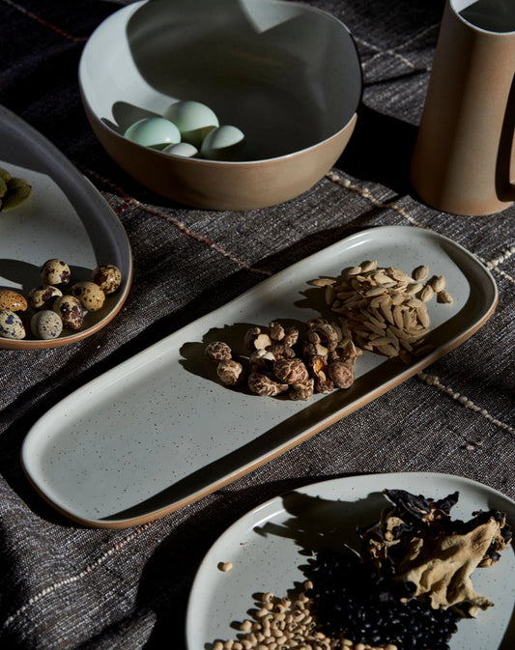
Q1. Ignore everything else; how wide is the dried mushroom seen at (434, 550)?
A1. approx. 101 millimetres

Q2. Is the white speckled oval platter seen at (215, 423) more than 200 millimetres in width?
A2. no

Q3. how long is the thing, the mint green egg seen at (153, 132)
A3. approx. 51 millimetres

Q4. If I'm looking through this camera, how far away is the dried mushroom seen at (434, 550)?
A4. approx. 847 millimetres

Q5. What is the distance between the camera and the pile of pumpkin seeds seen at (385, 307)?
A5. approx. 980 millimetres

Q6. Give an estimate of the overall length of the white speckled oval platter seen at (215, 423).
A6. approx. 401 millimetres

